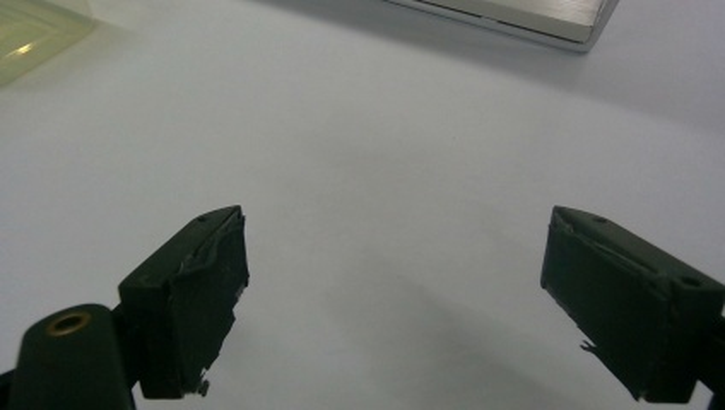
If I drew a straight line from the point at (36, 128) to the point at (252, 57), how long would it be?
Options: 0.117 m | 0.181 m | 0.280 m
0.117 m
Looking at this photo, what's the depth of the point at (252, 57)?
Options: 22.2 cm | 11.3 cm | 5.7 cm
22.2 cm
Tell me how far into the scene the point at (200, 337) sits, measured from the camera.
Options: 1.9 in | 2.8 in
2.8 in
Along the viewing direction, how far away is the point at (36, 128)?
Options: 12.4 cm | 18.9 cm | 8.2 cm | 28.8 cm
18.9 cm
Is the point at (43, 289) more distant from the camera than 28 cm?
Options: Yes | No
No
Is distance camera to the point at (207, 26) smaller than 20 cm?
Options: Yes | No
No
